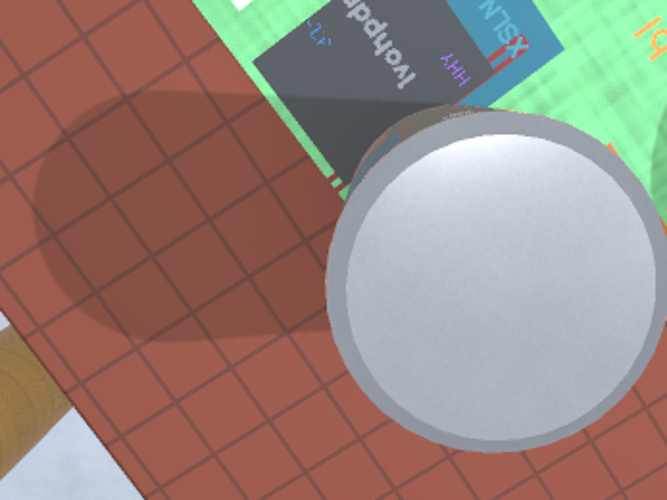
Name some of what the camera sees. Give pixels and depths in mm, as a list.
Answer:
- can (494, 277): 182 mm

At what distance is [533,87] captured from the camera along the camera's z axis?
0.296 m

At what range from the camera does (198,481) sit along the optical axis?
0.321 meters

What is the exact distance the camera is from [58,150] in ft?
1.007

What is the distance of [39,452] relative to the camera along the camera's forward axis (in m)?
1.032

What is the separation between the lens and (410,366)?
0.185 m

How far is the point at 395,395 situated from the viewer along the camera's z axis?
0.186 m

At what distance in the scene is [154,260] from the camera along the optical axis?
0.311 meters

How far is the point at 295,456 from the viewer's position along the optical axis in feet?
1.044
